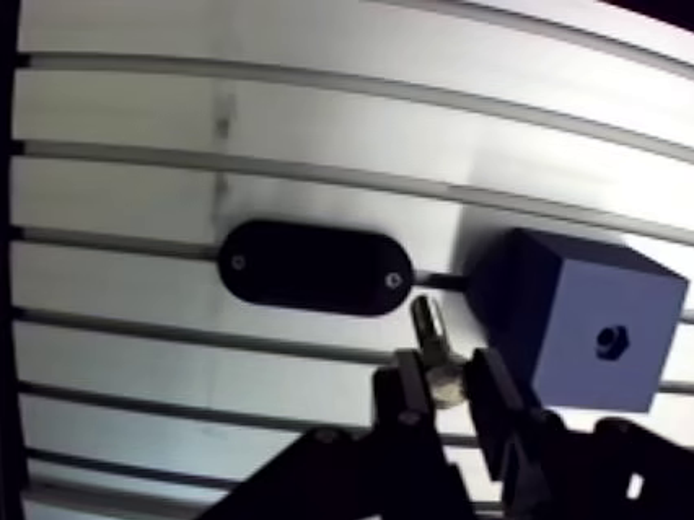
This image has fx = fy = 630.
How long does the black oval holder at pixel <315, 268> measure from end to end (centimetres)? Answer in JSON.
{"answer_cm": 10.6}
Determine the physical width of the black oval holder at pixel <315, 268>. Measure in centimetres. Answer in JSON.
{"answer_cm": 4.5}
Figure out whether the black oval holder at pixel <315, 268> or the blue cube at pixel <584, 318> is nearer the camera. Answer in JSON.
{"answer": "blue cube"}
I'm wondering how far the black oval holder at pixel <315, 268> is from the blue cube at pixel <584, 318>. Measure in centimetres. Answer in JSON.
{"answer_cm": 13.9}
